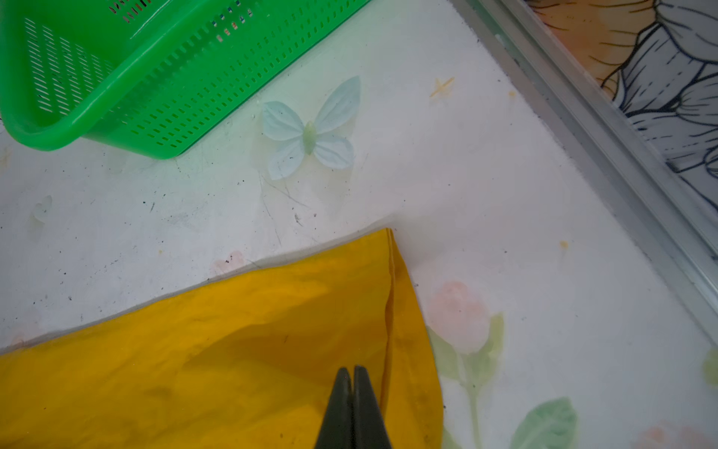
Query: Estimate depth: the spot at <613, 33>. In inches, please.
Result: Around 7.9 in.
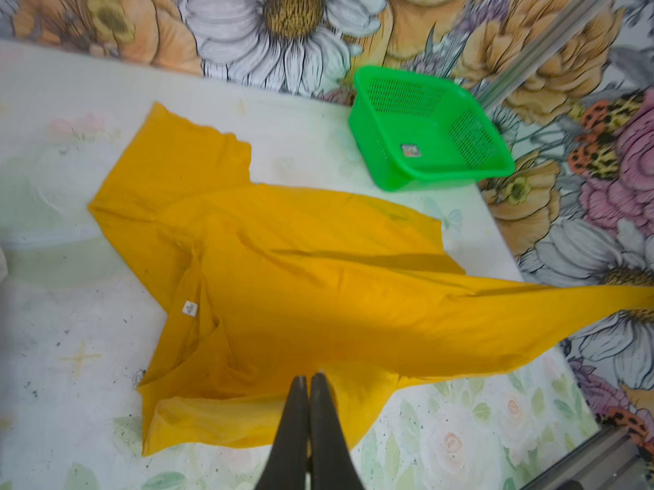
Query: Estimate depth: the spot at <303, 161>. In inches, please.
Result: Around 19.9 in.
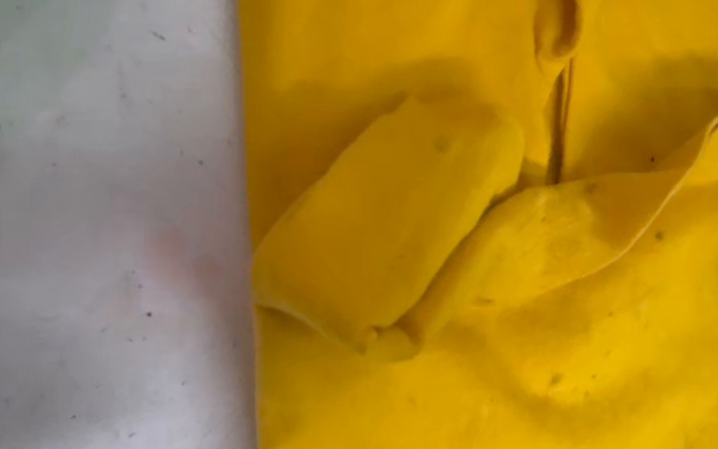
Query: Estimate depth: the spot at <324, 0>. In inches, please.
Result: Around 5.2 in.
